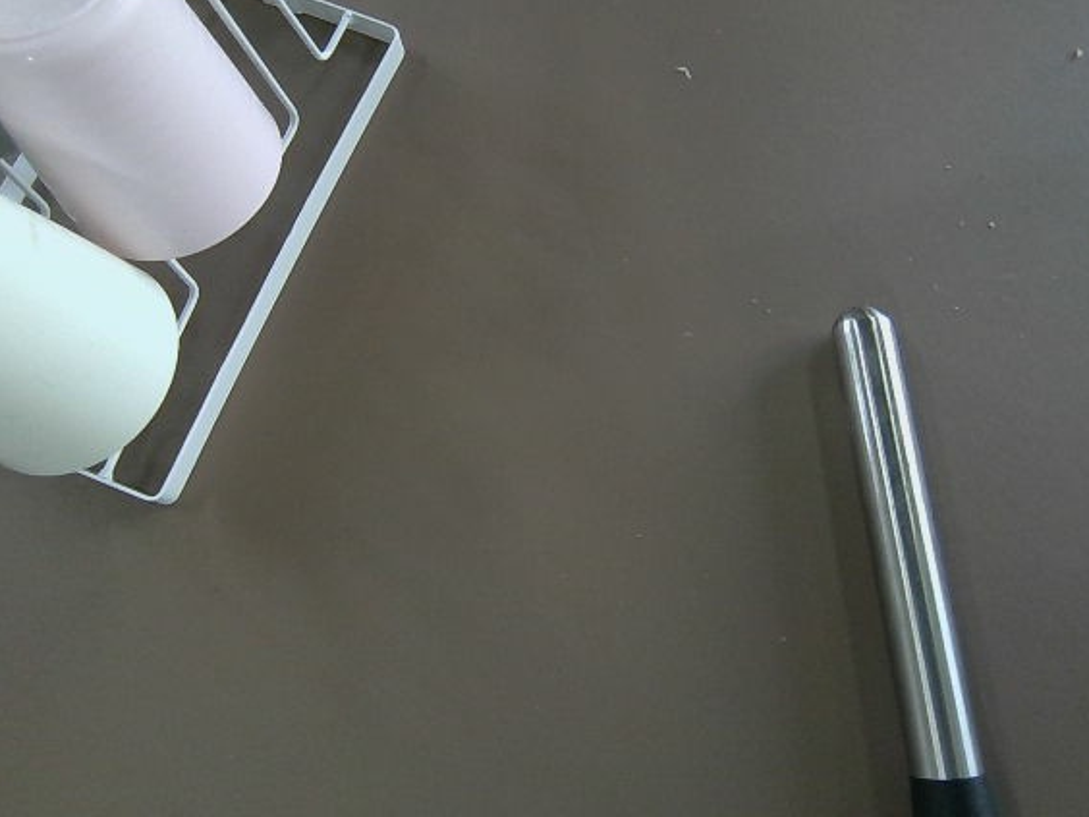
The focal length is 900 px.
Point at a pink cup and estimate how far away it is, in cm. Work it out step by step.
Location: (149, 136)
Edges: (23, 152), (198, 21)
Size in pixels = sqrt((198 - 23)**2 + (152 - 21)**2) = 219 px
Real size ~ 6.3 cm
Distance = focal length * real size / size in pixels = 900 * 6.3 / 219 = 25.9 cm
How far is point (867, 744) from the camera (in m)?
0.329
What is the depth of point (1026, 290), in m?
0.375
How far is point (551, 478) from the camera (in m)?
0.360
